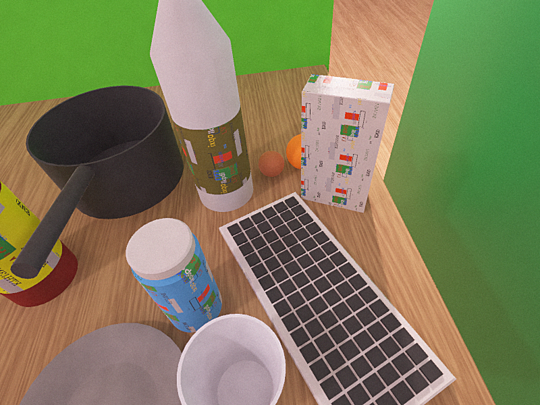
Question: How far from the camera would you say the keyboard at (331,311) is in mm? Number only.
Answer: 372

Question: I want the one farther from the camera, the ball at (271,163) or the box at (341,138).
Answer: ball

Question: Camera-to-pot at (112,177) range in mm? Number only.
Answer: 444

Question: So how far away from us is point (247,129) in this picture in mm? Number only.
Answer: 631

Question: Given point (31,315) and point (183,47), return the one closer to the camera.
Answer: point (183,47)

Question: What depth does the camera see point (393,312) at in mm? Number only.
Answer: 366

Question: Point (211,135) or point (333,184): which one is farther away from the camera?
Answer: point (333,184)

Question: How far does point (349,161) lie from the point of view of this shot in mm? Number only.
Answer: 416

